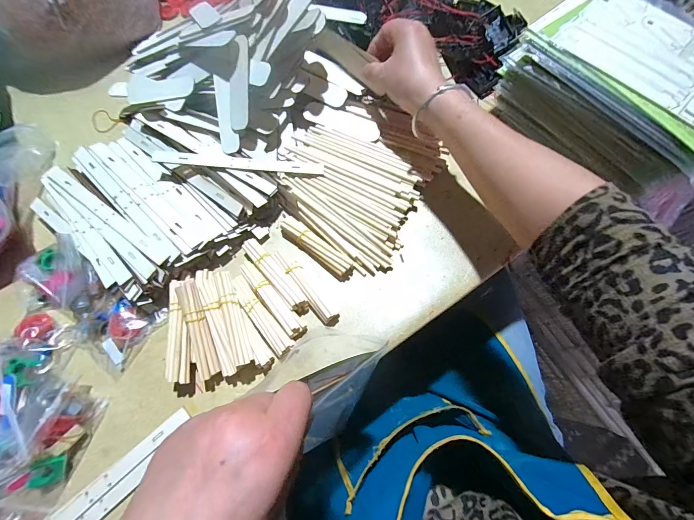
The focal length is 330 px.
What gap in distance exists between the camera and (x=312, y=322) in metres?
0.374

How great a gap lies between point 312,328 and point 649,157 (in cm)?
39.4

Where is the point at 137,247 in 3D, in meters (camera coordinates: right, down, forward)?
(-0.225, -0.013, 0.359)

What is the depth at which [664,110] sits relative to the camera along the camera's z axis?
32.7 centimetres

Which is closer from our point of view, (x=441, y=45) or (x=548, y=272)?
(x=548, y=272)

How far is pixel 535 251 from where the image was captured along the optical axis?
29.8 cm

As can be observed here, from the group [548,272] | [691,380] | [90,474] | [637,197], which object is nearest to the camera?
[691,380]

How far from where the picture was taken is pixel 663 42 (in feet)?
1.171

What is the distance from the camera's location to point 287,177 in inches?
15.97

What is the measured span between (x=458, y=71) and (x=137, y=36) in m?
0.492

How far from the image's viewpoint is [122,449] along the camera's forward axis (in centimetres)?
33.7

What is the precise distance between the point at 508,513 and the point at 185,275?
36.8cm

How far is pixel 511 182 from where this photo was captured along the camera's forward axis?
0.299 meters

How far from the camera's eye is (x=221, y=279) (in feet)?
1.205

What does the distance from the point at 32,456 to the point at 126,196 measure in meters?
0.265

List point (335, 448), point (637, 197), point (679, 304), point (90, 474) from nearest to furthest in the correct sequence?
point (679, 304) → point (90, 474) → point (637, 197) → point (335, 448)

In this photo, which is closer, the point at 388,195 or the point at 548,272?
the point at 548,272

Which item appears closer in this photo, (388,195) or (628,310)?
(628,310)

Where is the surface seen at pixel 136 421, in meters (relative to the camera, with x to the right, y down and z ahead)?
(-0.217, 0.167, 0.344)

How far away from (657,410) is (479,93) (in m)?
0.426

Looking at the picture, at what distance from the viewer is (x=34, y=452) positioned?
0.994 ft

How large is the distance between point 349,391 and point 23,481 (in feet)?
1.048

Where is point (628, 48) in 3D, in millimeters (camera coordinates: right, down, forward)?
(302, -227, 357)
